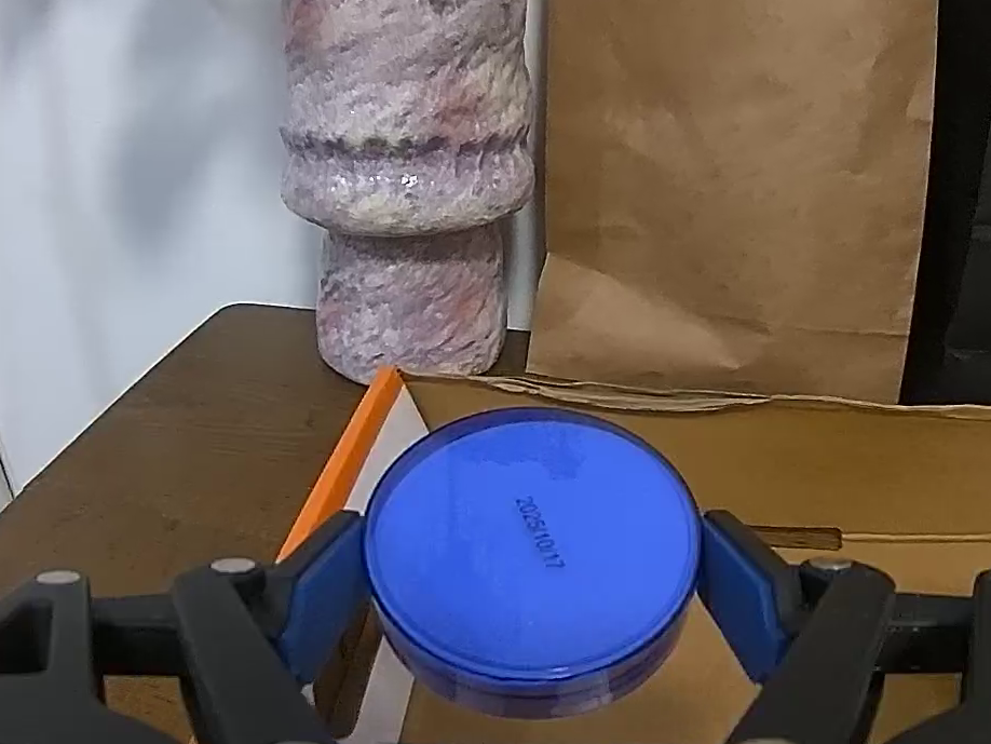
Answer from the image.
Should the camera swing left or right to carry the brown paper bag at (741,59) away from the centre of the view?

Left

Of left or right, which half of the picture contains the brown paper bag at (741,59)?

Right

